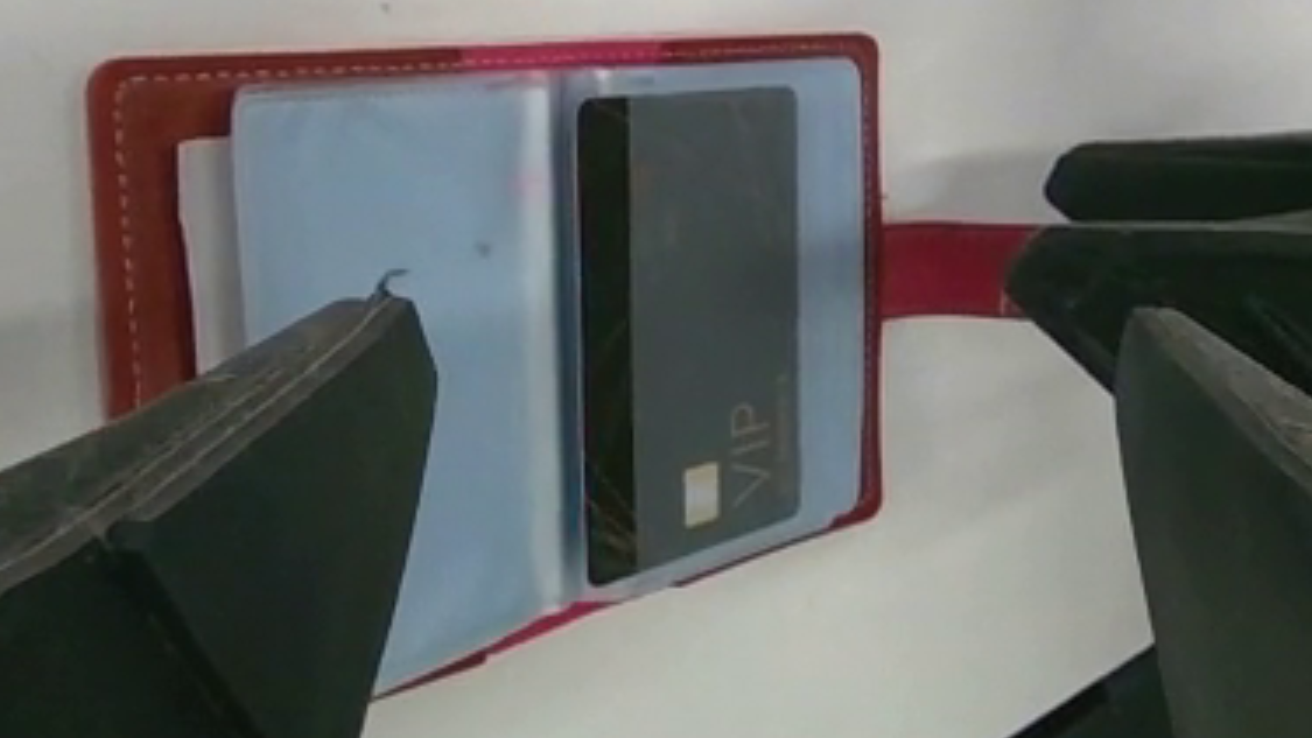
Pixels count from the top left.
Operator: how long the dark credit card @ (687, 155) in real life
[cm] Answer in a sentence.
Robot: The physical length of the dark credit card @ (687, 155) comes to roughly 8.4 cm.
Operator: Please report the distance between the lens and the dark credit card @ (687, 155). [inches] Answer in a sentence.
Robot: The distance from the camera to the dark credit card @ (687, 155) is 10.8 in.
